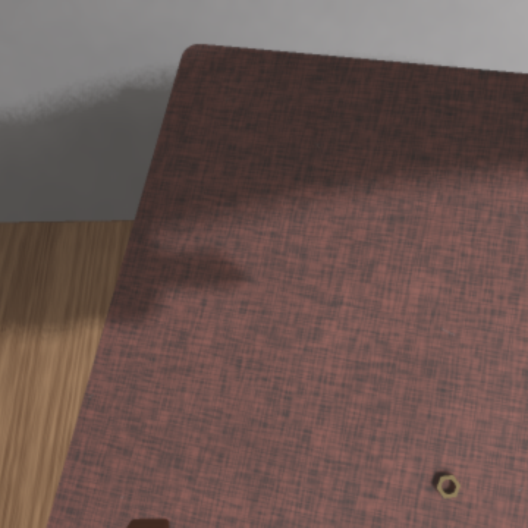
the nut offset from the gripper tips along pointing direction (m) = 0.258
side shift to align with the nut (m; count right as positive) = 0.061
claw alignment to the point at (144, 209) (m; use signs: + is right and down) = -0.157, -0.061
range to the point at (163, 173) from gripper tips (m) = 0.412
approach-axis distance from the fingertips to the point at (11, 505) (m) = 0.310
